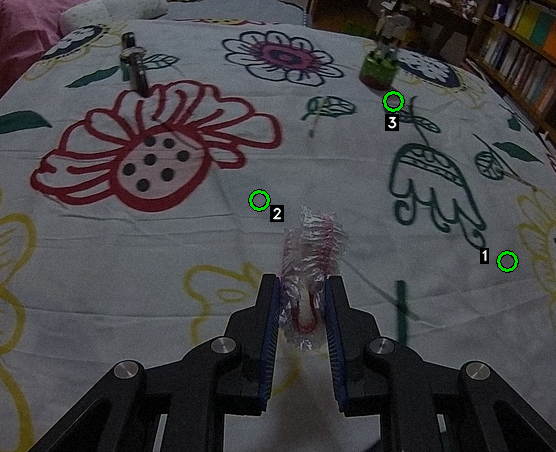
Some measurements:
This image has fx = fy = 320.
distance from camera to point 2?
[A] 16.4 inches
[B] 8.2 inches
B

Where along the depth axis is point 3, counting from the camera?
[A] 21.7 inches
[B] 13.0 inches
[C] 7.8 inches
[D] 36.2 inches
B

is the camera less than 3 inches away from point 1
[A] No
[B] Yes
A

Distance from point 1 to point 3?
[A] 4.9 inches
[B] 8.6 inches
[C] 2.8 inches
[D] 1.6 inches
B

